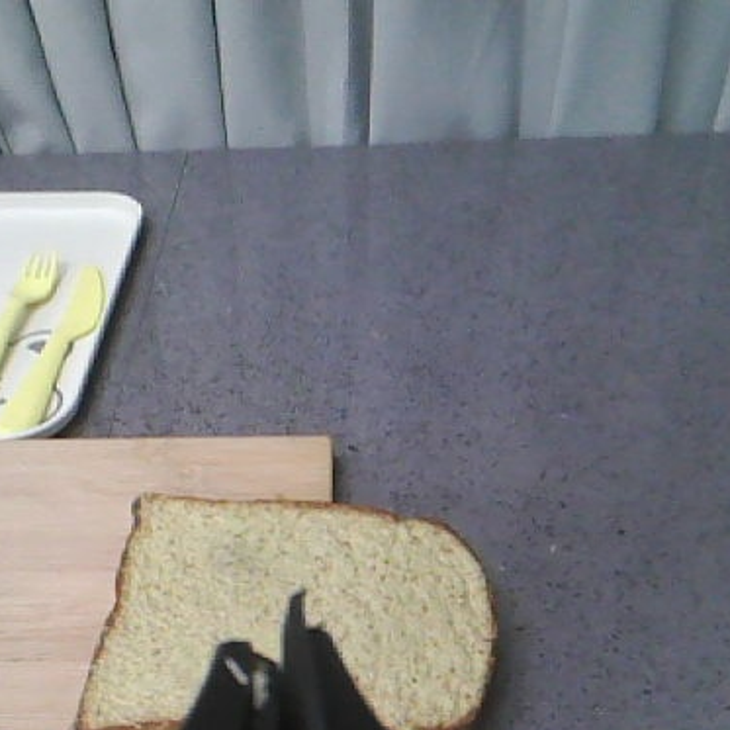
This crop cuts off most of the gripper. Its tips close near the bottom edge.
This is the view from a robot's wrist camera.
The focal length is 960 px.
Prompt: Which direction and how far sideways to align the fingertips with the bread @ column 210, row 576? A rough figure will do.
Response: Left: 2 centimeters

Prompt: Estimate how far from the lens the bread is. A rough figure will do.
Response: 37 centimeters

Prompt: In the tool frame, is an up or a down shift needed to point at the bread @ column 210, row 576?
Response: Down

